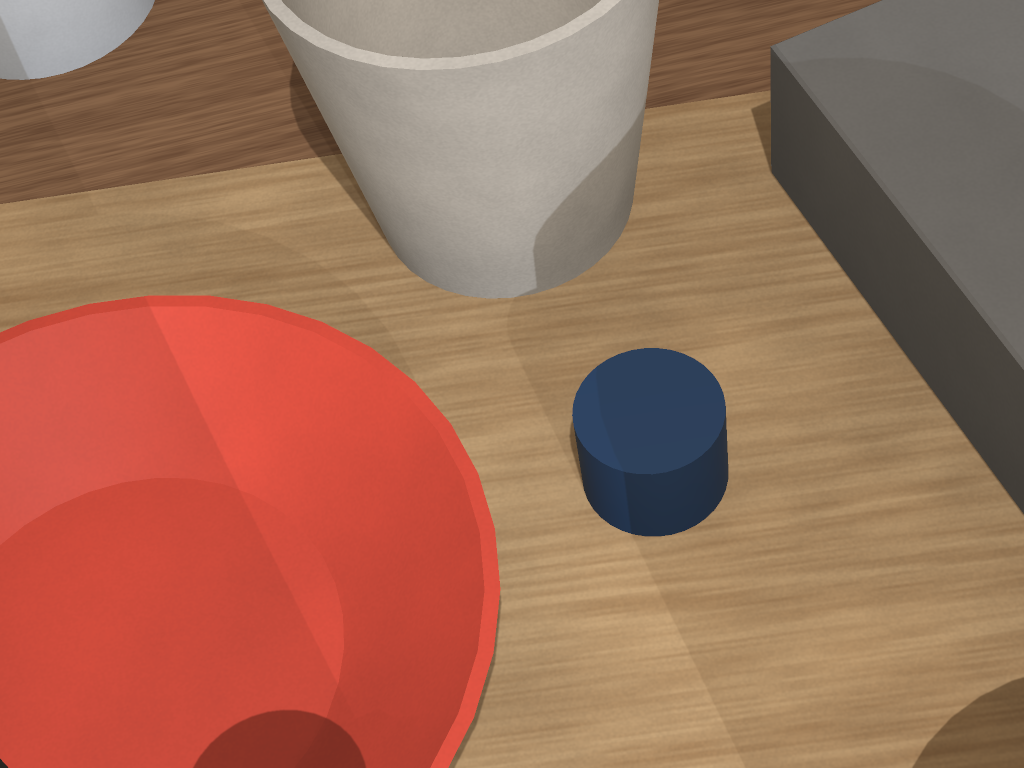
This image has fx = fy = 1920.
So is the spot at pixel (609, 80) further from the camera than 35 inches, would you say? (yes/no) no
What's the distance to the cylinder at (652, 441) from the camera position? about 14.8 inches
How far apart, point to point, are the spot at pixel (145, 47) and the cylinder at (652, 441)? about 7.7 inches
